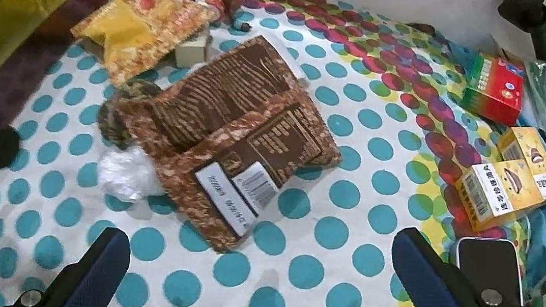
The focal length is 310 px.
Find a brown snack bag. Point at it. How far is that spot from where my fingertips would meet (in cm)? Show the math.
Where the fingertips would meet: at (264, 226), depth ≈ 12.9 cm
Brown snack bag: at (227, 135), depth ≈ 18.5 cm
Forward = object depth − fingertip depth = 18.5 − 12.9 = 5.6 cm
Right of the fingertips ≈ -2.2 cm
Down from the fingertips ≈ -3.9 cm
Total distance = √(forward² + right² + down²) = √(5.6² + (-2.2)² + (-3.9)²) = 7.2 cm
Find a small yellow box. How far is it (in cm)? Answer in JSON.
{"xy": [521, 142], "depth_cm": 24.1}
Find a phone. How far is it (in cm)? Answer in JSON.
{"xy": [487, 261], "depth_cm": 18.7}
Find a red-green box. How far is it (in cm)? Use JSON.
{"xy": [492, 94], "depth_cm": 27.6}
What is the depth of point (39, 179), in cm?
20.9
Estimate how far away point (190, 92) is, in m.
0.188
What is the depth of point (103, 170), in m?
0.187
